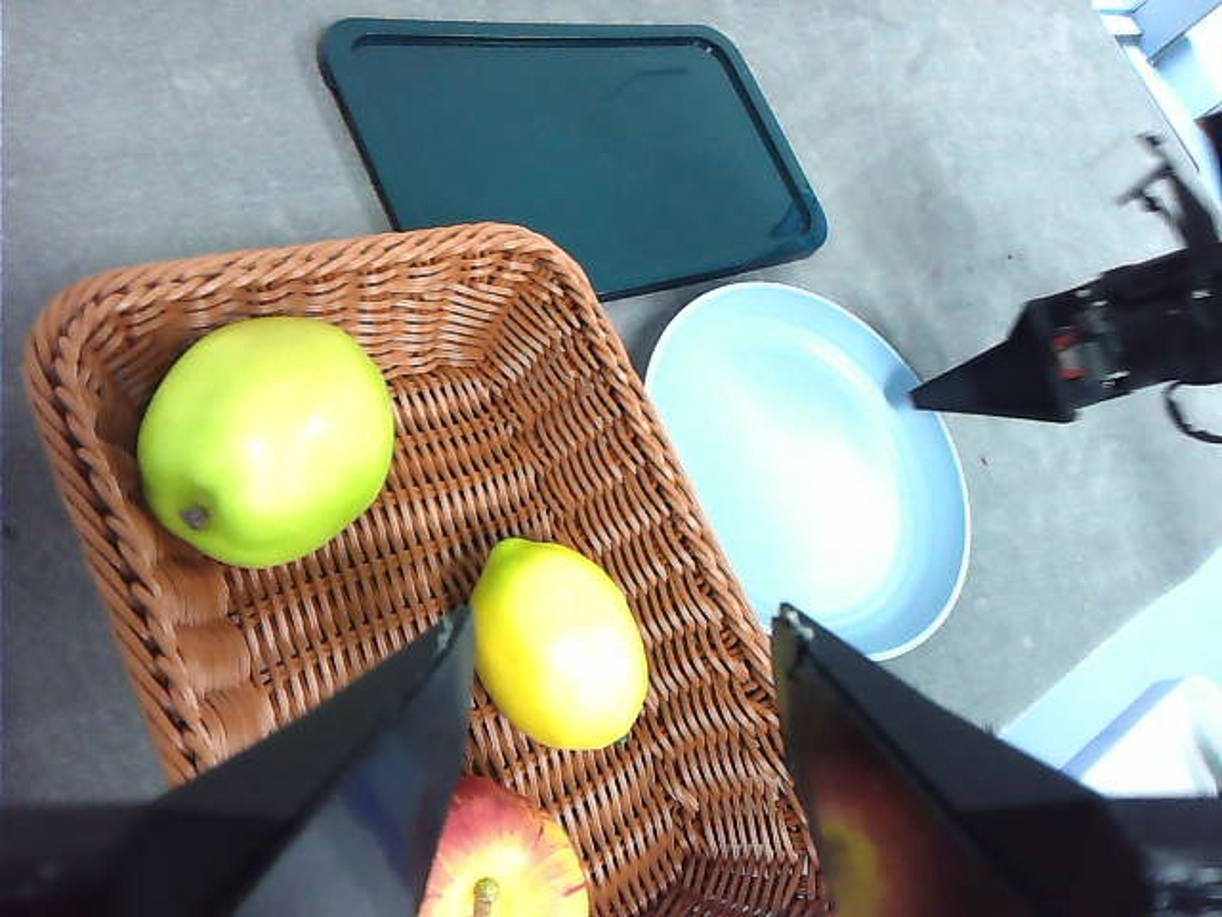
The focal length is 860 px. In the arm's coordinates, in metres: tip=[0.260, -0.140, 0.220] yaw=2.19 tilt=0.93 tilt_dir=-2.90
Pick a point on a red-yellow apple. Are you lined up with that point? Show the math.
Red-yellow apple: at (501, 870)
Going straight down, the gripper lands at: (359, 796)
Gap right in the picture ≈ 0.027 m
Gap up in the picture ≈ -0.027 m
Picture right, in the arm's axes = (cos(yaw), sin(yaw)) = (cos(2.19), sin(2.19)) = (-0.580, 0.814)
Picture up, in the arm's axes = (-sin(yaw), cos(yaw)) = (-0.814, -0.580)
Move = gap right × picture right + gap up × picture up = 0.027 × (-0.580, 0.814) + (-0.027) × (-0.814, -0.580) = (0.006, 0.038) m
Goal = tip + move = (0.260, -0.140) + (0.006, 0.038) = (0.266, -0.102) m
Distance to move = √(0.006² + 0.038²) = 0.038 m
Lined up (within 0.02 m)? 0.038 ≥ 0.02, so no
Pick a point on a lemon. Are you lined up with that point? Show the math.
Lemon: at (558, 640)
Going straight down, the gripper lands at: (359, 796)
Gap right in the picture ≈ 0.047 m
Gap up in the picture ≈ 0.043 m
Picture right, in the arm's axes = (cos(yaw), sin(yaw)) = (cos(2.19), sin(2.19)) = (-0.580, 0.814)
Picture up, in the arm's axes = (-sin(yaw), cos(yaw)) = (-0.814, -0.580)
Move = gap right × picture right + gap up × picture up = 0.047 × (-0.580, 0.814) + 0.043 × (-0.814, -0.580) = (-0.062, 0.013) m
Goal = tip + move = (0.260, -0.140) + (-0.062, 0.013) = (0.198, -0.127) m
Distance to move = √((-0.062)² + 0.013²) = 0.063 m
Lined up (within 0.02 m)? 0.063 ≥ 0.02, so no
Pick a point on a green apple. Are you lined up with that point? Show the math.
Green apple: at (268, 440)
Going straight down, the gripper lands at: (359, 796)
Gap right in the picture ≈ -0.053 m
Gap up in the picture ≈ 0.086 m
Picture right, in the arm's axes = (cos(yaw), sin(yaw)) = (cos(2.19), sin(2.19)) = (-0.580, 0.814)
Picture up, in the arm's axes = (-sin(yaw), cos(yaw)) = (-0.814, -0.580)
Move = gap right × picture right + gap up × picture up = -0.053 × (-0.580, 0.814) + 0.086 × (-0.814, -0.580) = (-0.039, -0.093) m
Goal = tip + move = (0.260, -0.140) + (-0.039, -0.093) = (0.221, -0.233) m
Distance to move = √((-0.039)² + (-0.093)²) = 0.101 m
Lined up (within 0.02 m)? 0.101 ≥ 0.02, so no
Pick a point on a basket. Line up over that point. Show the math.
Basket: at (573, 325)
Going straight down, the gripper lands at: (359, 796)
Gap right in the picture ≈ 0.052 m
Gap up in the picture ≈ 0.176 m
Picture right, in the arm's axes = (cos(yaw), sin(yaw)) = (cos(2.19), sin(2.19)) = (-0.580, 0.814)
Picture up, in the arm's axes = (-sin(yaw), cos(yaw)) = (-0.814, -0.580)
Move = gap right × picture right + gap up × picture up = 0.052 × (-0.580, 0.814) + 0.176 × (-0.814, -0.580) = (-0.173, -0.060) m
Goal = tip + move = (0.260, -0.140) + (-0.173, -0.060) = (0.087, -0.200) m
Distance to move = √((-0.173)² + (-0.060)²) = 0.183 m
Already lined up (within 0.02 m)? 0.183 ≥ 0.02, so no
